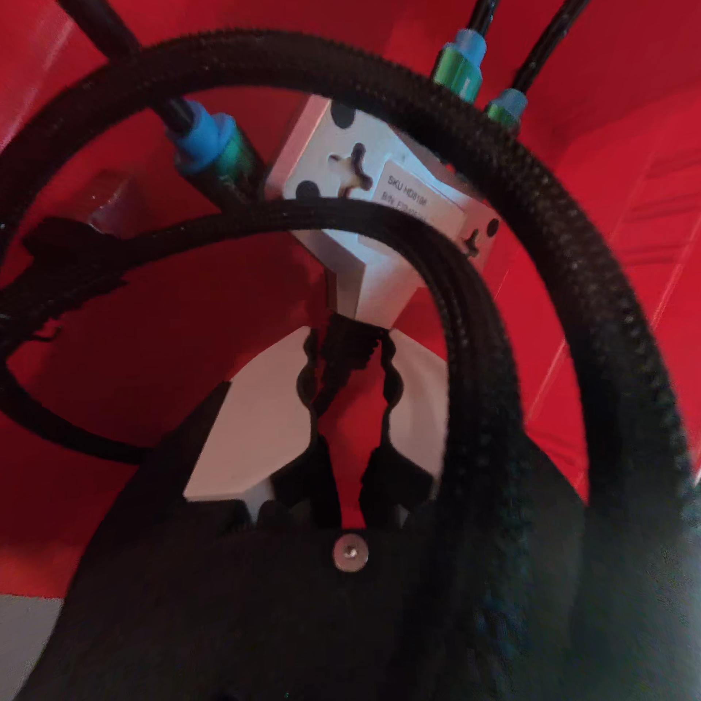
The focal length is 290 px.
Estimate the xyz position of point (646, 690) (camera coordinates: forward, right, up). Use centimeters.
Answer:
(3.3, 3.3, -3.8)

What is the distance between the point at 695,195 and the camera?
0.119 meters

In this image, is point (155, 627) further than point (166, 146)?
No

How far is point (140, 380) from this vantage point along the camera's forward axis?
0.128m

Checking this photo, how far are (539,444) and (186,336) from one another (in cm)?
16.7

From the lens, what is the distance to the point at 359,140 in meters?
0.085

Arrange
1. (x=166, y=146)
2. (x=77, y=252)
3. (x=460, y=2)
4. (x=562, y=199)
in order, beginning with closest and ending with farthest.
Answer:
(x=562, y=199) < (x=77, y=252) < (x=166, y=146) < (x=460, y=2)

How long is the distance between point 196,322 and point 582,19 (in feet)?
0.724

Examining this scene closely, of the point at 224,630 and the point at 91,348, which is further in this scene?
the point at 91,348

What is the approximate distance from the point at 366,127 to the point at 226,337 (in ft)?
0.328

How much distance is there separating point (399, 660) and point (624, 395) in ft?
0.148

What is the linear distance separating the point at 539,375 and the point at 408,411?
101 mm

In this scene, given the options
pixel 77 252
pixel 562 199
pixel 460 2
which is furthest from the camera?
pixel 460 2

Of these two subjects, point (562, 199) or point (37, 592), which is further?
point (37, 592)

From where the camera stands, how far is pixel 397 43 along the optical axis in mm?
144

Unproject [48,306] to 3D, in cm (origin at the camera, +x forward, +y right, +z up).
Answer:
(7.3, -7.5, 1.1)

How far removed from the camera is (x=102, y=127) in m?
0.054

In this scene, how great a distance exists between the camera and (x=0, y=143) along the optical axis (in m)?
0.101

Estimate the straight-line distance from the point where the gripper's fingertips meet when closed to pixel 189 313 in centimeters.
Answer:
7.3

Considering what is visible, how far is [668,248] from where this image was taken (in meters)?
0.120

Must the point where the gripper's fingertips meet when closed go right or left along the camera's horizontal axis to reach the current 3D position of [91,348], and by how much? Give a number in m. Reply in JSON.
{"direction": "left", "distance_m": 0.106}

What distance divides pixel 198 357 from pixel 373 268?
0.293 ft

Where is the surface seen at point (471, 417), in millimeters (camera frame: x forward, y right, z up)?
(43, 18, -10)

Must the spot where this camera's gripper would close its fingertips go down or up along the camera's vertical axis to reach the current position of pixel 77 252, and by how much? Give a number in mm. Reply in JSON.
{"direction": "up", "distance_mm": 20}

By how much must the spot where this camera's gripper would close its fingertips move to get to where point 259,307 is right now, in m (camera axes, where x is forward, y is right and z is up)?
(-0.004, -0.043, 0.012)

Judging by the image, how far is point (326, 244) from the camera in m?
0.094

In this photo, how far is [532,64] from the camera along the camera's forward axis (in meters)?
0.094
